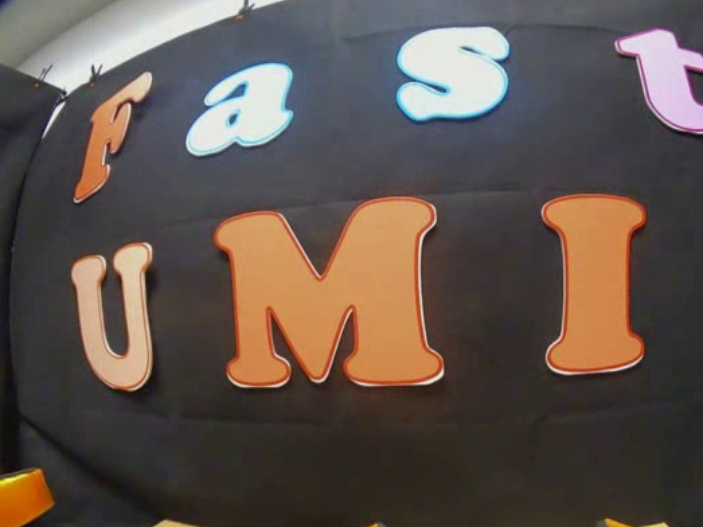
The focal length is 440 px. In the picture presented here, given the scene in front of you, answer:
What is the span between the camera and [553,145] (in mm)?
585

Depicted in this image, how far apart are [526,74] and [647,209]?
31.8 cm

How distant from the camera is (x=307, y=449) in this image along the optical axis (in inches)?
25.84

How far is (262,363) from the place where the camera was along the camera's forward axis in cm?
66.5

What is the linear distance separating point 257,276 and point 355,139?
28.2 cm

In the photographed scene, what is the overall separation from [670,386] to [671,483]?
21.8 cm

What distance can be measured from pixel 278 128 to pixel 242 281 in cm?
29.2

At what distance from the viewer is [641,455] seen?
511 millimetres

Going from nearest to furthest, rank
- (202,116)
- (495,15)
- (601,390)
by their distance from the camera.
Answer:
(601,390)
(495,15)
(202,116)

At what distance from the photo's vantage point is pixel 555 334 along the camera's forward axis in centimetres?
56.2

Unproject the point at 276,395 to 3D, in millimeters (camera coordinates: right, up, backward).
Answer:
(-132, -234, -666)

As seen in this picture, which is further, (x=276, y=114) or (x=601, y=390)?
(x=276, y=114)

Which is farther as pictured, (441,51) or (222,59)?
(222,59)

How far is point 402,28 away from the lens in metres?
0.671

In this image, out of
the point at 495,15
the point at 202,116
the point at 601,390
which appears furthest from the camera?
the point at 202,116

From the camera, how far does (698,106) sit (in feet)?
1.725

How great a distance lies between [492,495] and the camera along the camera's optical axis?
22.61 inches

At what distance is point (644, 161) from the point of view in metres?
0.548

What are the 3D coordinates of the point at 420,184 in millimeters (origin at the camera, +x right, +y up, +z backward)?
(96, 134, -627)

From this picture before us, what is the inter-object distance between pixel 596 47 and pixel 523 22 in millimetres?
137

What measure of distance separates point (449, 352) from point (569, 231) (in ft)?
0.886

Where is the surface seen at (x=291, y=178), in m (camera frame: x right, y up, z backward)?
(-0.103, 0.156, -0.681)

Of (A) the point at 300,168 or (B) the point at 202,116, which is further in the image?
(B) the point at 202,116
